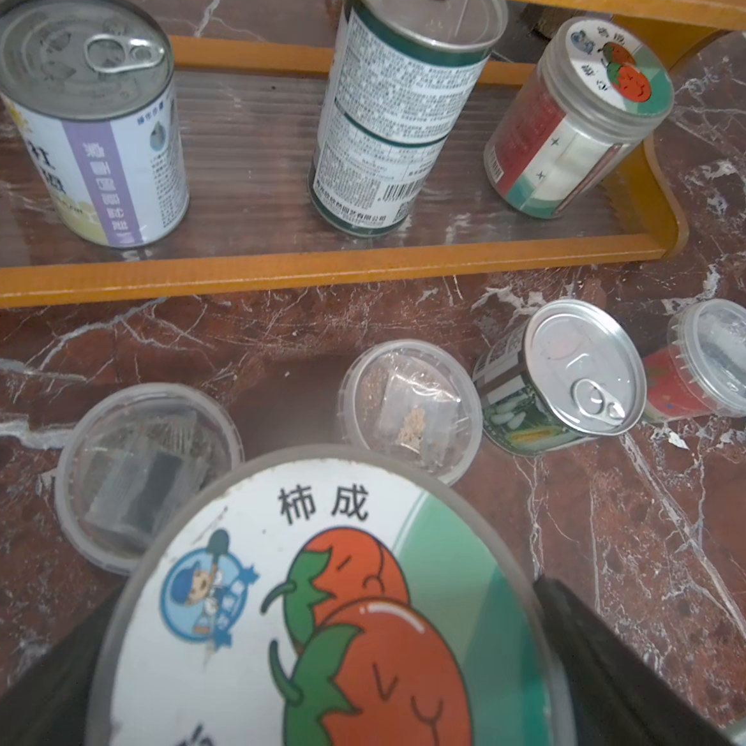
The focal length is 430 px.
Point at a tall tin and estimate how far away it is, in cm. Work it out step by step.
Pixel: (395, 113)
Edge pixels: (325, 96), (456, 122)
Size in the image = √((456 − 325)² + (122 − 96)²) = 134 px
True size ≈ 6.9 cm
Depth = focal length × true size / size in the image = 430 × 6.9 / 134 = 22.1 cm
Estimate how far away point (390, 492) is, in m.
0.10
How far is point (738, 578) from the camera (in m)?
0.28
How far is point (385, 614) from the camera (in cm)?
8.2
